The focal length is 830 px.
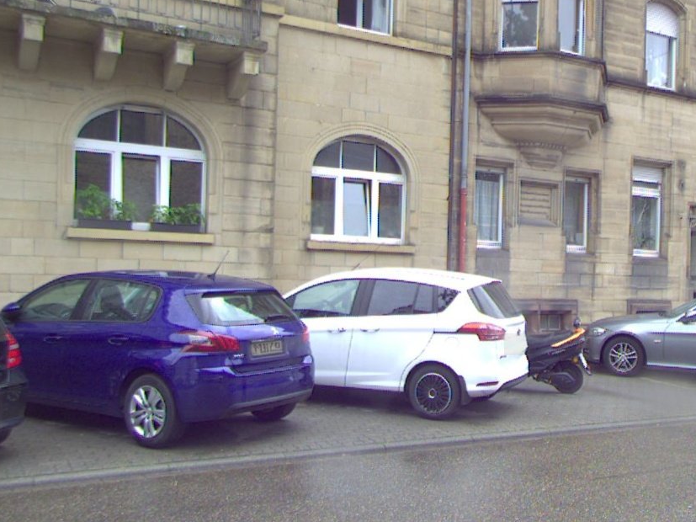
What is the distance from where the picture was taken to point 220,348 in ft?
24.3

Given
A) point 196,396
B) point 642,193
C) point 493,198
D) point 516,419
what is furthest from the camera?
point 642,193

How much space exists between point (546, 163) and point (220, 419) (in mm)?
10751

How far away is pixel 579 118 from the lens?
16.4 m

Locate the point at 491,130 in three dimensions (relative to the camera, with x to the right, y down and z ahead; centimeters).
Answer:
(292, -254, 1653)

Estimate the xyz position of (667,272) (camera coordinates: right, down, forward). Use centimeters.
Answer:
(751, 24, 1873)

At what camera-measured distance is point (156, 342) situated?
7.46 m

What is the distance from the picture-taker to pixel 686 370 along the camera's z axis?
507 inches

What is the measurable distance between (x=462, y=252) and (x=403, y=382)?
287 inches

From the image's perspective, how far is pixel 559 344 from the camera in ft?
35.5

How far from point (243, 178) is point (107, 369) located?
259 inches

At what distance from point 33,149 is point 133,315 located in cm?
575

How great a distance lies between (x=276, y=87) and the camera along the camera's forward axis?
14581 mm

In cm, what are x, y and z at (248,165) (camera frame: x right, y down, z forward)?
(-159, -151, 1395)

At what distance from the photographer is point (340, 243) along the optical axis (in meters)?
15.1

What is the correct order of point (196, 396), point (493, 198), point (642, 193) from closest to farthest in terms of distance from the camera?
point (196, 396) < point (493, 198) < point (642, 193)

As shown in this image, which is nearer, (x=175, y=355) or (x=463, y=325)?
(x=175, y=355)

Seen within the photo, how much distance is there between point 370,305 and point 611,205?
407 inches

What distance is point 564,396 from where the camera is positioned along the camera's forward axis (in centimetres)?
1025

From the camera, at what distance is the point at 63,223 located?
500 inches

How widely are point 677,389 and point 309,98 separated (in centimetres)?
784

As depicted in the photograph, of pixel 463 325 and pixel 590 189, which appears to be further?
pixel 590 189

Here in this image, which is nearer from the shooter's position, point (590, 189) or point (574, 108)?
point (574, 108)
